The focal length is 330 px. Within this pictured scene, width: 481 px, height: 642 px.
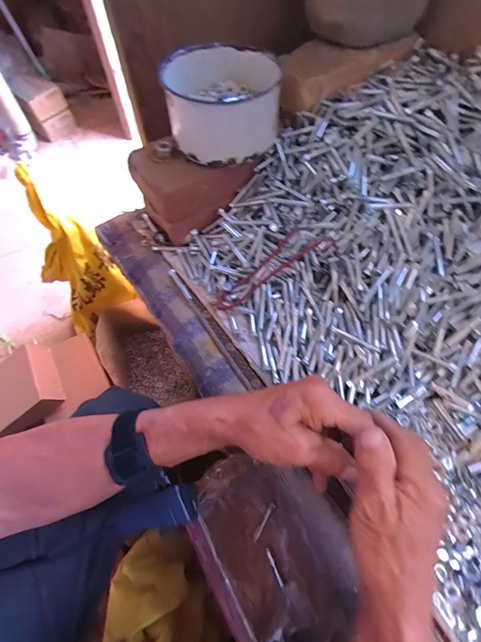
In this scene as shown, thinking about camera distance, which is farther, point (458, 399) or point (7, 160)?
point (7, 160)

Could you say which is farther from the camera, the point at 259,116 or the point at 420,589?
the point at 259,116

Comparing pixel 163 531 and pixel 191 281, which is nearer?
pixel 191 281

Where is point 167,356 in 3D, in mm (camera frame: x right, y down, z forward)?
(-198, 95, 903)

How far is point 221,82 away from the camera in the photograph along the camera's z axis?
459 mm

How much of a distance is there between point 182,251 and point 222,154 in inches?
5.56

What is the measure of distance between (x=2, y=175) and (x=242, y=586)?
1.488m

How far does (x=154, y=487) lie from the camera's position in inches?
11.24

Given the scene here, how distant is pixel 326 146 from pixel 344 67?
0.420 feet

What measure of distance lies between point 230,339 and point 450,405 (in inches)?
9.93

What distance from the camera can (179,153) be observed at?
44.6cm

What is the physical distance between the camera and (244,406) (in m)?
0.271

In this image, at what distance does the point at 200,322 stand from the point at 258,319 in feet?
0.236

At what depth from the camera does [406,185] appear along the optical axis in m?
0.417

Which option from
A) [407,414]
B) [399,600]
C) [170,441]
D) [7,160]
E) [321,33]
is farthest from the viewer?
[7,160]

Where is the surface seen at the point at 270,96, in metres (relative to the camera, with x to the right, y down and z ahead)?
(0.034, -0.254, 0.379)

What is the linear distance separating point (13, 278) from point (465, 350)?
1170 millimetres

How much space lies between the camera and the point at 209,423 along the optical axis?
0.889 ft

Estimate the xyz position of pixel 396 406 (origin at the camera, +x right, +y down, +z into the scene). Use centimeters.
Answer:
(16.9, 9.3, 36.4)

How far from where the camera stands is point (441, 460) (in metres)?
0.339

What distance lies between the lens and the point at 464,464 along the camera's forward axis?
339 mm

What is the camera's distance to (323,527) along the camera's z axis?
330 millimetres

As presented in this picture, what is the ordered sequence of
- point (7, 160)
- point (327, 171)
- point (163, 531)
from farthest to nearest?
point (7, 160), point (163, 531), point (327, 171)
